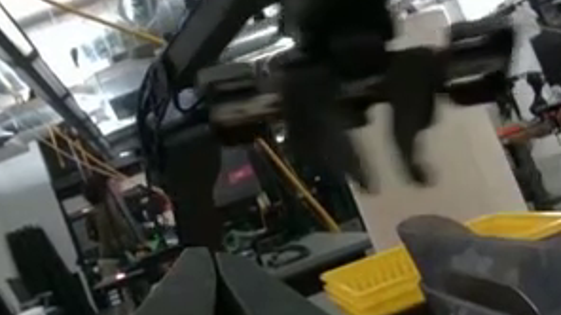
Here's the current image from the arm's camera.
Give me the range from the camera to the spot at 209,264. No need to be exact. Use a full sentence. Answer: The camera sees the spot at 209,264 at a depth of 95 mm.
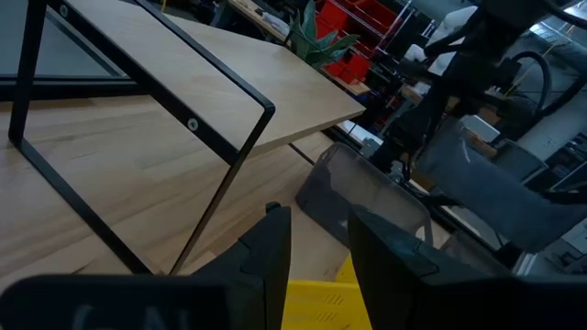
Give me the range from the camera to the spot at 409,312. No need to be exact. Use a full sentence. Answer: The camera sees the spot at 409,312 at a depth of 63 mm.
